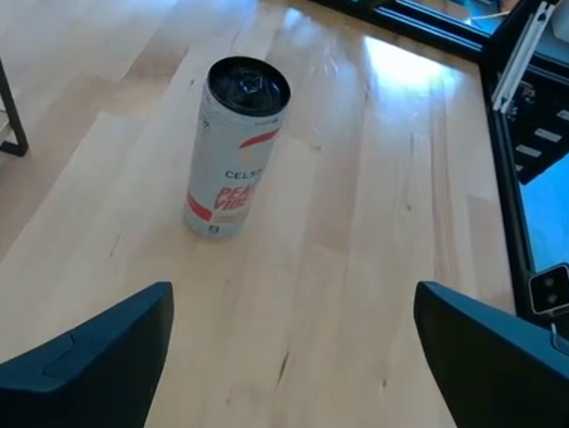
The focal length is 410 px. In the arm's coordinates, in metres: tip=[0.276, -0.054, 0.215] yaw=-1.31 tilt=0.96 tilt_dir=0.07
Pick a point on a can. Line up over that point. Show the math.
Can: at (245, 90)
Going straight down, the gripper lands at: (187, 423)
Offset right in the image ≈ 0.002 m
Offset up in the image ≈ 0.169 m
Image right, in the arm's axes = (cos(yaw), sin(yaw)) = (cos(-1.31), sin(-1.31)) = (0.258, -0.966)
Image up, in the arm's axes = (-sin(yaw), cos(yaw)) = (0.966, 0.258)
Move = offset right · image right + offset up · image up = 0.002 · (0.258, -0.966) + 0.169 · (0.966, 0.258) = (0.164, 0.042) m
Goal = tip + move = (0.276, -0.054) + (0.164, 0.042) = (0.440, -0.012) m
Length of the move = √(0.164² + 0.042²) = 0.169 m
Lined up before moving (within 0.02 m)? 0.169 ≥ 0.02, so no
